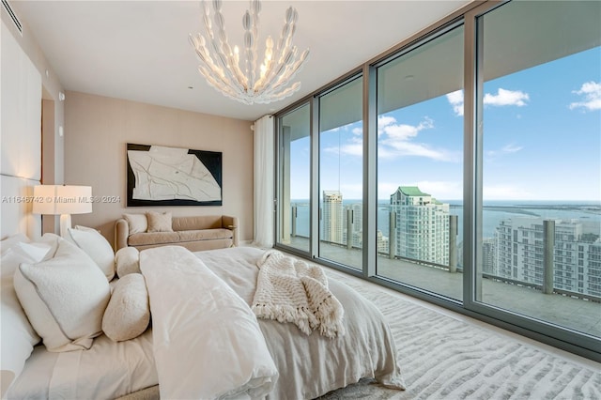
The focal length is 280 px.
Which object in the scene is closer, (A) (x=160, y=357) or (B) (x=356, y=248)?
(A) (x=160, y=357)

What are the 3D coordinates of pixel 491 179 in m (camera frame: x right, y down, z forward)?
(1.69, -0.18, 2.51)

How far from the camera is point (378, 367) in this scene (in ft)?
5.17

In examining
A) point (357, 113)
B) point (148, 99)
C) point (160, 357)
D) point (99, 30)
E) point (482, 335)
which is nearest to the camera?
point (160, 357)

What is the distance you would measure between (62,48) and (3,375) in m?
3.72

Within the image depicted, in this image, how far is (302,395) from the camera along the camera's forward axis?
4.25 feet

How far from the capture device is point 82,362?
108 centimetres

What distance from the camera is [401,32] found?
9.75 ft

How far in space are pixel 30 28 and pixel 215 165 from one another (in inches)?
129

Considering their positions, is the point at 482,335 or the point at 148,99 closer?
the point at 482,335

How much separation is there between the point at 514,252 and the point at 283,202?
13.2 ft

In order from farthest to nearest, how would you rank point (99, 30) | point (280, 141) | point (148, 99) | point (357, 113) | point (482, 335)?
1. point (280, 141)
2. point (148, 99)
3. point (357, 113)
4. point (99, 30)
5. point (482, 335)

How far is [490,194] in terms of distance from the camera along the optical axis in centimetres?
251

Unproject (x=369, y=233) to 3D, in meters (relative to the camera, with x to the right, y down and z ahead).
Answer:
(0.87, 0.42, 3.59)

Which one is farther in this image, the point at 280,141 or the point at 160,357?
the point at 280,141

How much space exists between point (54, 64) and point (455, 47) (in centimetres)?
477

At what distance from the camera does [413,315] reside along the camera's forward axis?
2561 mm

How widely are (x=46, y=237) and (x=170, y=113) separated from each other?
12.0 feet

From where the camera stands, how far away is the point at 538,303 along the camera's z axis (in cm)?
226

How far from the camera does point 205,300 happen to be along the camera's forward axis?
48.8 inches

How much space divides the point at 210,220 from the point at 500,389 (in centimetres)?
497

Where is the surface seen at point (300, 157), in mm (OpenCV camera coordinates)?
(9, -784, 5223)

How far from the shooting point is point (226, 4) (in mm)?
2508
